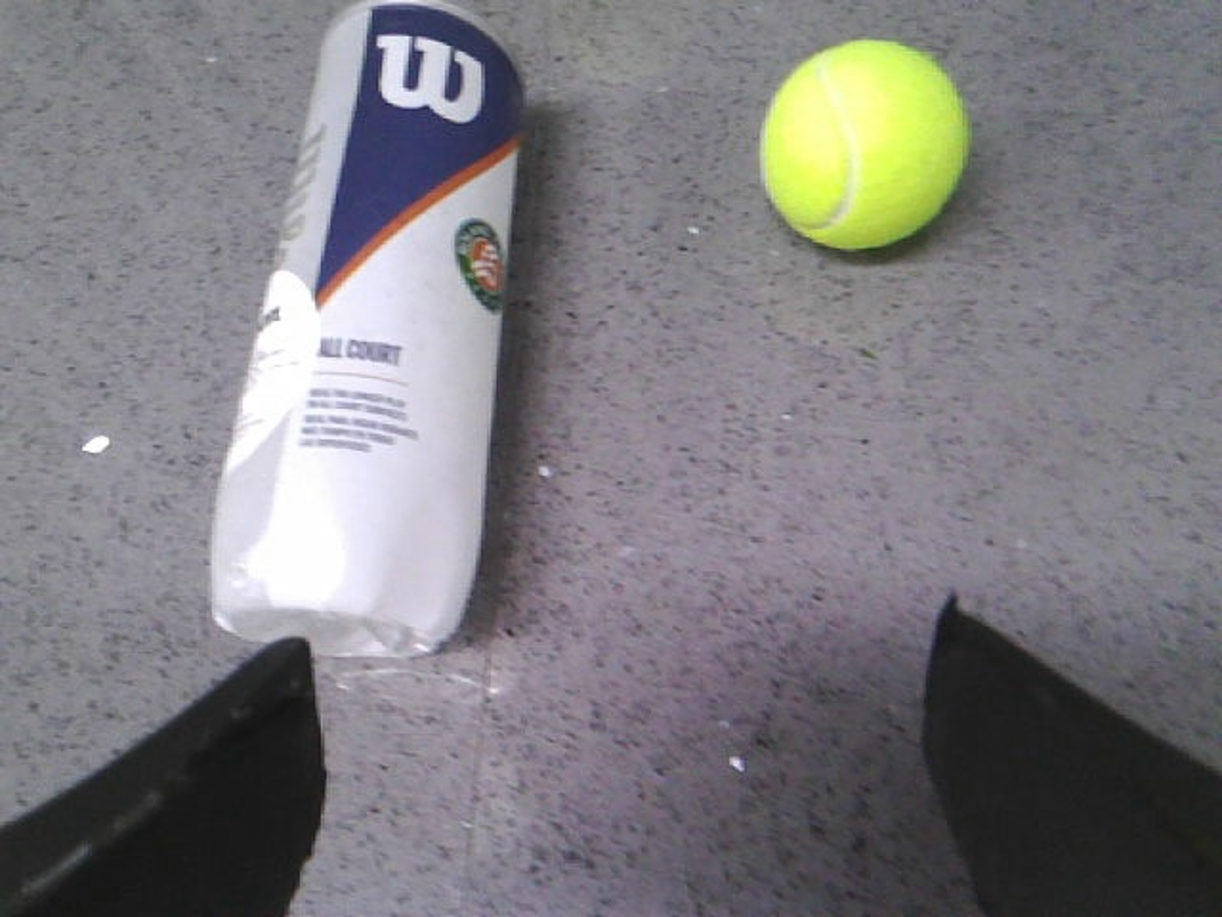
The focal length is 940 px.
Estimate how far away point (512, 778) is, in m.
0.276
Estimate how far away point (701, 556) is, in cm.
29.8
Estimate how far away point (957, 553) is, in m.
0.289
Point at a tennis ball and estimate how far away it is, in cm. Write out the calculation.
Location: (867, 132)
Endpoints: (760, 145), (969, 145)
Apparent size = 969 − 760 = 209 px
Actual size ≈ 6.6 cm
Distance from the camera = focal length × actual size ÷ apparent size = 940 × 6.6 ÷ 209 = 29.7 cm
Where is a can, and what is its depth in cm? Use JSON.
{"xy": [350, 495], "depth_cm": 24.7}
